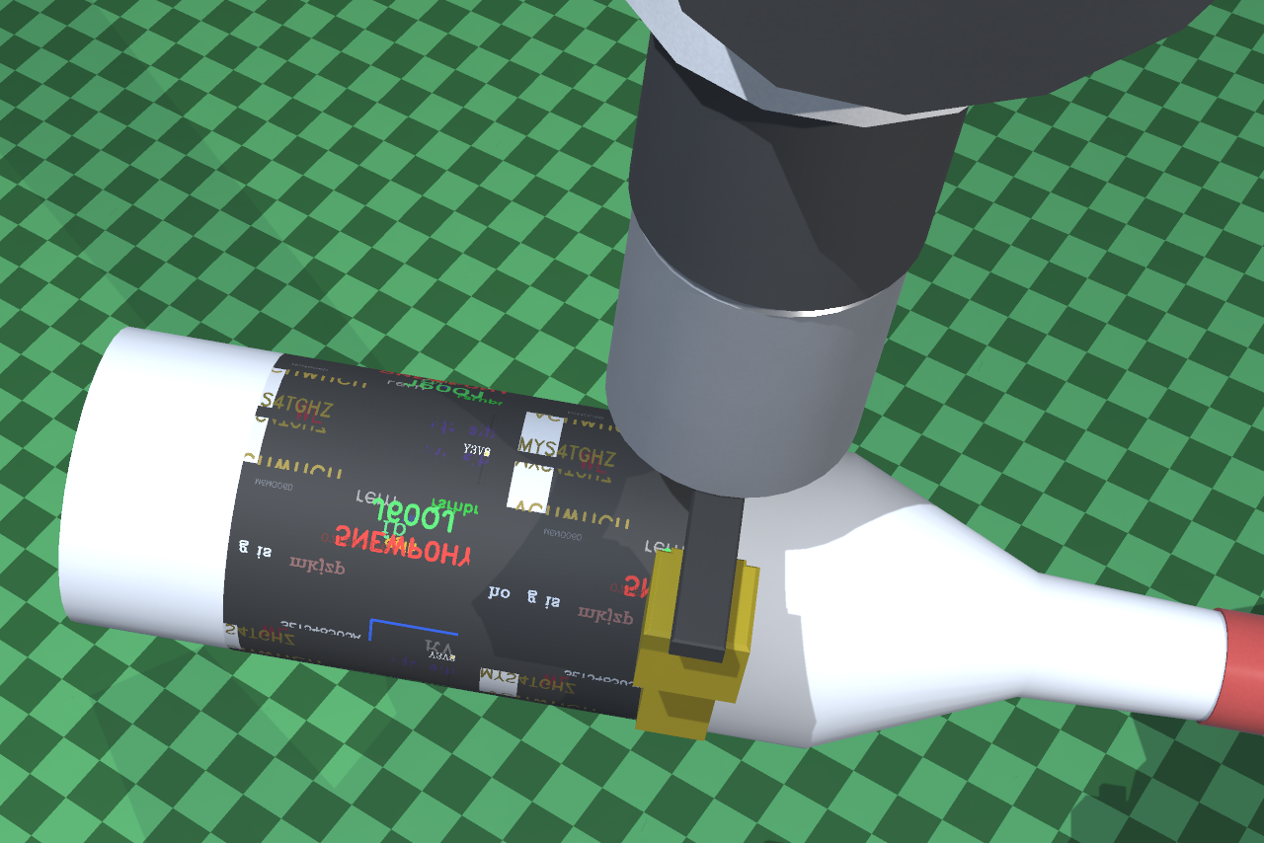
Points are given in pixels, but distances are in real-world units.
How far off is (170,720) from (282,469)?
1469 mm

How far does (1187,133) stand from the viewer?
2.294 metres

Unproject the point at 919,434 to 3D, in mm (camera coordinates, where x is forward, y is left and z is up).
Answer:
(2072, -274, -13)

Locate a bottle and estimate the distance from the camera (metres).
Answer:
(563, 555), 0.514 metres

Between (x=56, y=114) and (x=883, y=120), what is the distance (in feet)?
7.110

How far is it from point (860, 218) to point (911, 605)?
14.6 centimetres

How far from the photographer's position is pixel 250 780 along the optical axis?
1884 millimetres

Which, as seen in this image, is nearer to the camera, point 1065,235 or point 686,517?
point 686,517

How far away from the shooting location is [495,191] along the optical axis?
2.299 metres

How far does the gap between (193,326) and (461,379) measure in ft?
0.949

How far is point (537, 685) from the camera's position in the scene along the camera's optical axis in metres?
0.530

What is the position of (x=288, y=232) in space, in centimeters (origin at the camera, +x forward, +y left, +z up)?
(227.8, 35.9, 19.8)

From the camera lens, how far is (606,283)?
2210 mm

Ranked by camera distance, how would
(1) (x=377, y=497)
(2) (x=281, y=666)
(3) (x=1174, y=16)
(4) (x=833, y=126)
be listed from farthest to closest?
1. (2) (x=281, y=666)
2. (1) (x=377, y=497)
3. (4) (x=833, y=126)
4. (3) (x=1174, y=16)

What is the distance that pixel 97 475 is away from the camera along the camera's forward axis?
514 mm

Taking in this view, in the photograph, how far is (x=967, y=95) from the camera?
0.342 m

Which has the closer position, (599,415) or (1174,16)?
(1174,16)

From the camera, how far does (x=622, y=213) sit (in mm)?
2268
